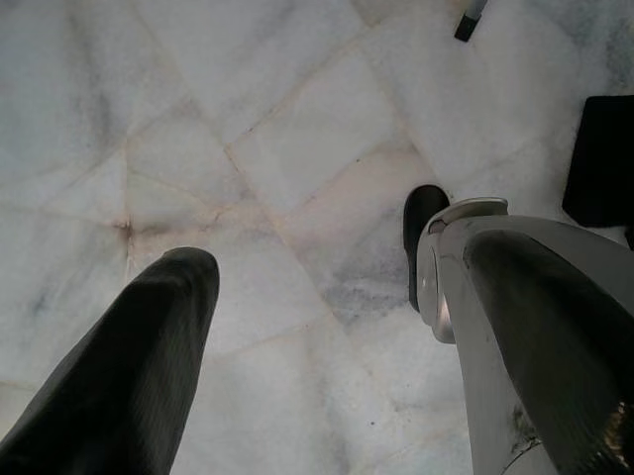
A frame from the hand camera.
what is distance of pixel column 346, row 236 to the camera
Answer in a sentence.
Its depth is about 24.9 inches.
what is distance of pixel column 285, row 437 to the camera
Tell me briefly.
Close to 26.3 inches.
Camera distance of pixel column 290, row 179? Tell me briefly.
Somewhere near 25.0 inches.
